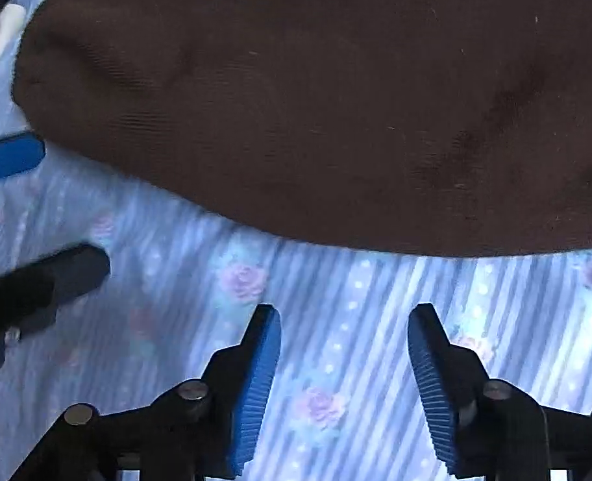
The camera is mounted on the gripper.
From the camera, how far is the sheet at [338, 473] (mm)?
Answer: Close to 153 millimetres.
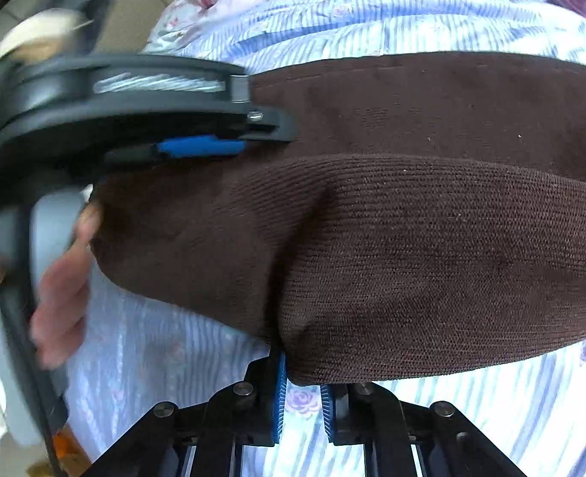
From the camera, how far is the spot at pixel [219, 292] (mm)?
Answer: Close to 126 millimetres.
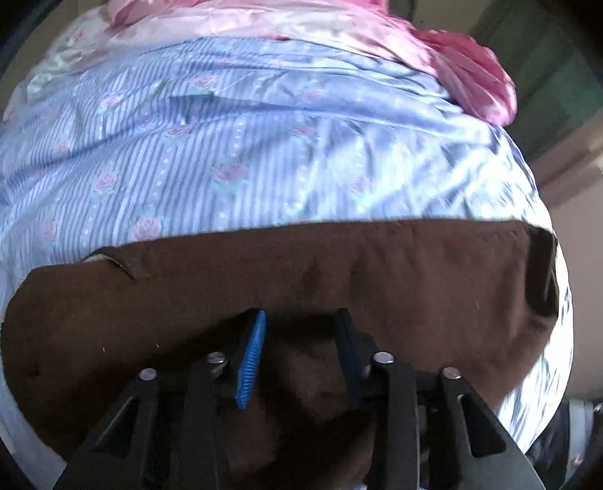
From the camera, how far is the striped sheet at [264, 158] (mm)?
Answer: Close to 154 millimetres.
